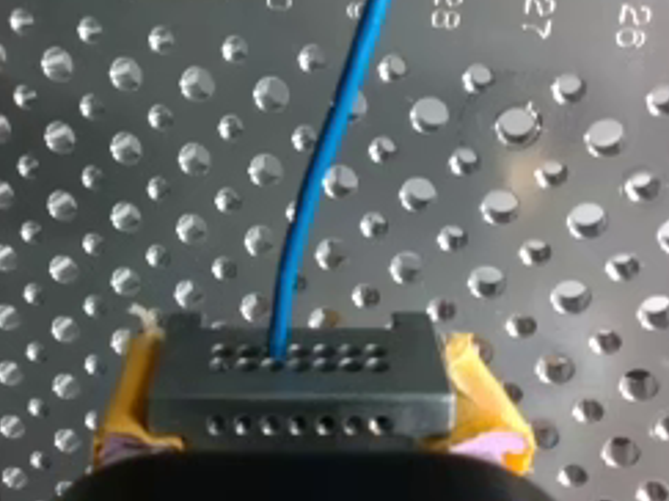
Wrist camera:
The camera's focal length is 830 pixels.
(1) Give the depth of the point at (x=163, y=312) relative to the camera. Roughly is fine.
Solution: 9 inches.
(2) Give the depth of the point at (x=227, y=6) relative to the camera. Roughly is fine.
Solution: 8 inches.
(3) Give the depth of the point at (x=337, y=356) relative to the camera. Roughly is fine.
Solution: 4 inches.
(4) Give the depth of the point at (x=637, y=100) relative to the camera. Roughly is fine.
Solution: 7 inches.
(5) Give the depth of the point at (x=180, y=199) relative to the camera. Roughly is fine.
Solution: 9 inches.
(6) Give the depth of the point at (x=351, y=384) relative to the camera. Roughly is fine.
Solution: 4 inches.
